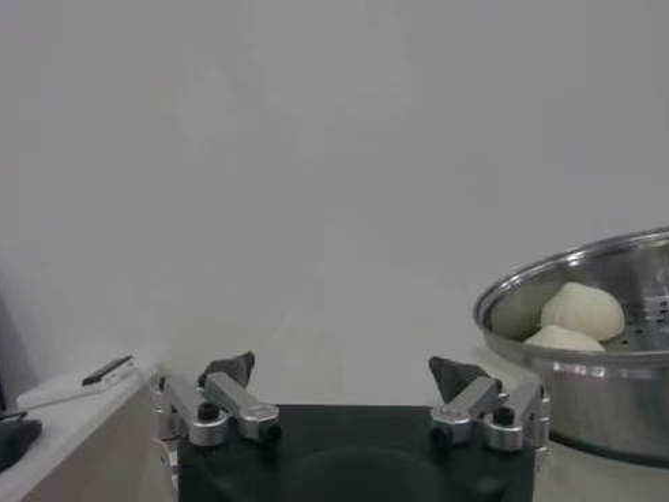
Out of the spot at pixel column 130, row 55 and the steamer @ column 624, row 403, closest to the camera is the steamer @ column 624, row 403.
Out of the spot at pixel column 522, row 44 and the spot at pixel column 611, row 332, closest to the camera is the spot at pixel column 611, row 332.
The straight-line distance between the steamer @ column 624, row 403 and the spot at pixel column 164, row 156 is 65.4 cm.
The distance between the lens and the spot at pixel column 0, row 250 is 72.6 cm.
